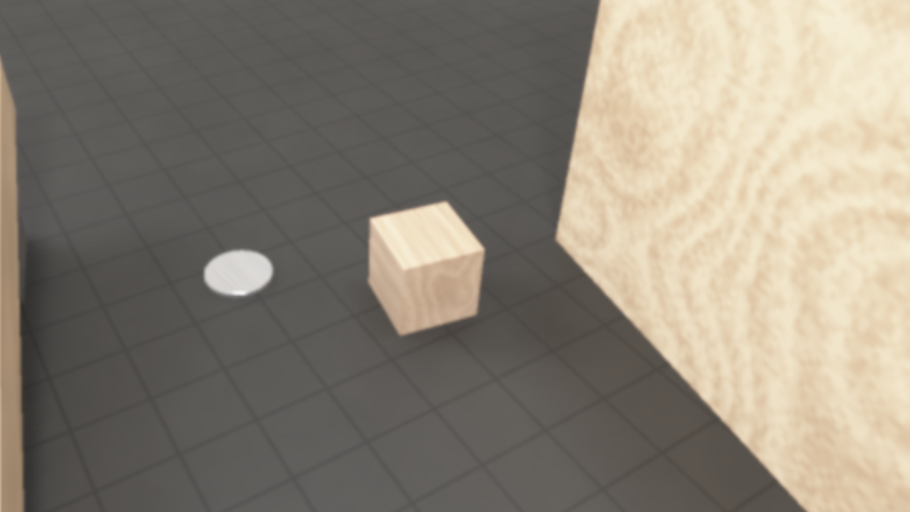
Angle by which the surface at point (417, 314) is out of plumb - 0°
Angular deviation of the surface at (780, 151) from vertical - 0°
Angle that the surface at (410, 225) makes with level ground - 0°
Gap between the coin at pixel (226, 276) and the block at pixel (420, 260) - 3 centimetres
